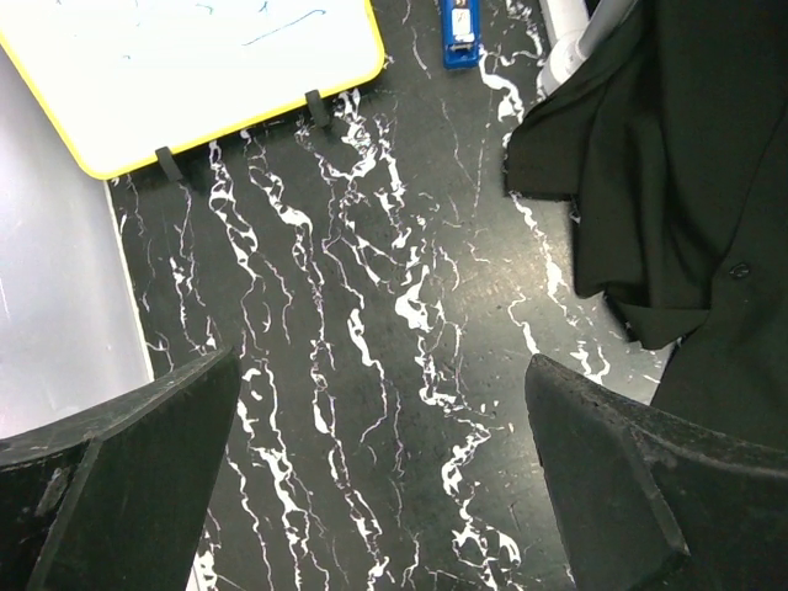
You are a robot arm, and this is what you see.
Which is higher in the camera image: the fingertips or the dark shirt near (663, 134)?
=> the dark shirt near (663, 134)
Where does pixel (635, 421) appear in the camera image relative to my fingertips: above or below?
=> below
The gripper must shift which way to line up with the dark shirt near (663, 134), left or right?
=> right
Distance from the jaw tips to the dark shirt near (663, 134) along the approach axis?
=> 0.248m
